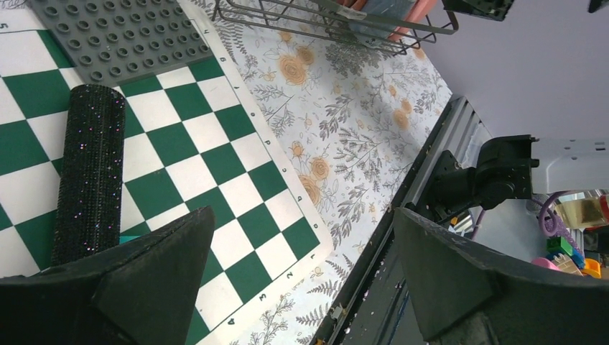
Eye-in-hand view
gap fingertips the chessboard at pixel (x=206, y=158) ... 7.6 in.
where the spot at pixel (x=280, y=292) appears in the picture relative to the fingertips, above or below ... Below.
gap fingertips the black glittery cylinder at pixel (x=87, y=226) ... 6.3 in.
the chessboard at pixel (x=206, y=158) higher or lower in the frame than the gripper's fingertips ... Higher.
